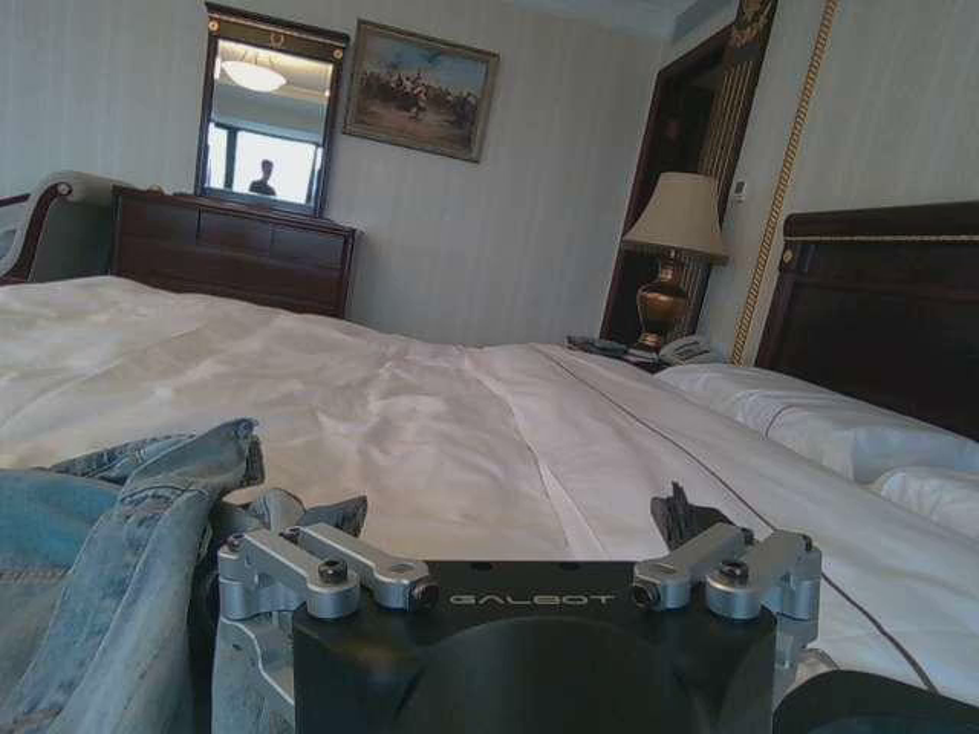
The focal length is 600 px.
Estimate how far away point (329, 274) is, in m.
3.082
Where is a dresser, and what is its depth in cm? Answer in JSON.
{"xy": [178, 243], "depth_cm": 296.1}
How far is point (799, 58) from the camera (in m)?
2.198
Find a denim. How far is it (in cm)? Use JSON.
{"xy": [103, 528], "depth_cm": 35.6}
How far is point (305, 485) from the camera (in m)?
0.629
